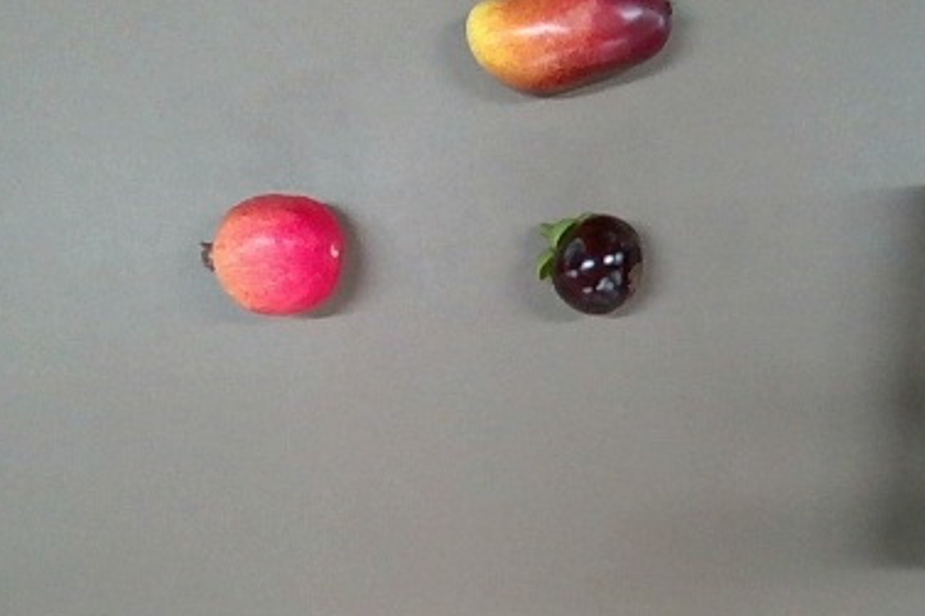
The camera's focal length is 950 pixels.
The distance separating the mango-like fruit at 582,23 and the small dark fruit at 590,263 is roughly 13.8 cm.
The small dark fruit at 590,263 has a width of 6.2 cm.
In this image, the depth of the small dark fruit at 590,263 is roughly 57.2 cm.
